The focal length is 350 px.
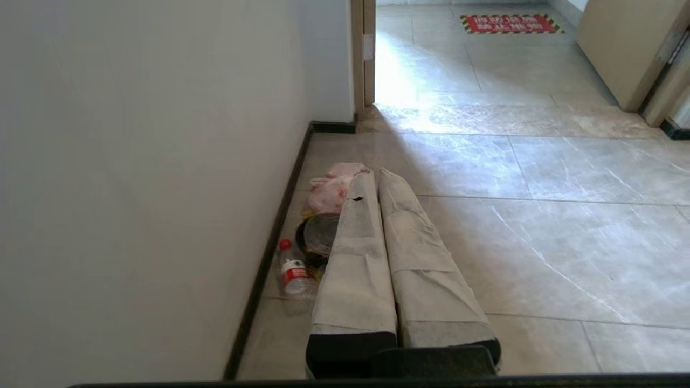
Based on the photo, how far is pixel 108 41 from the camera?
386 mm

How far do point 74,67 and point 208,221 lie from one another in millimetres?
331

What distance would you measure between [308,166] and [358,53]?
1.534 feet

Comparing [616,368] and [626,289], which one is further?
[626,289]

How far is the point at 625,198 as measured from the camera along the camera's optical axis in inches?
42.84

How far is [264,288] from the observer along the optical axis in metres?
0.91

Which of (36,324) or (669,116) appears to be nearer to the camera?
(36,324)

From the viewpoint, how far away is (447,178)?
1195 mm

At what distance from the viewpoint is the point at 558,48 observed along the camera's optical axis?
201.6 cm

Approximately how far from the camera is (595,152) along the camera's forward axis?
126.6cm

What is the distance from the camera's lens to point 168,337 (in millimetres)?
525

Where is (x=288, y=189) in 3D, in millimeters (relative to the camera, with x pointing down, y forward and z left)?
(-29, 1124, 181)

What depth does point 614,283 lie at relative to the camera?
0.87 metres

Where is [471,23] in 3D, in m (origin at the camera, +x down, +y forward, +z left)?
(-1.209, 2.406, -0.872)

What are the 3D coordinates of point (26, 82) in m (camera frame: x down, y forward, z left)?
(-0.100, 0.302, 0.273)

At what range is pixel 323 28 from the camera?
118.5 cm

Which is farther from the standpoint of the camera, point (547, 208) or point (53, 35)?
point (547, 208)

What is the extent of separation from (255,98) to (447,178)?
0.69 meters

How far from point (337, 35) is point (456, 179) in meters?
0.64

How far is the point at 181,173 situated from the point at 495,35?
2.29 metres

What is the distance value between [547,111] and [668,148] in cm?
42.6

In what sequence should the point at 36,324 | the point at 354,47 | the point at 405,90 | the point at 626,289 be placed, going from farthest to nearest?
the point at 405,90
the point at 354,47
the point at 626,289
the point at 36,324

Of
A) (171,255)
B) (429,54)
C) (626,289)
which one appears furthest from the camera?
(429,54)
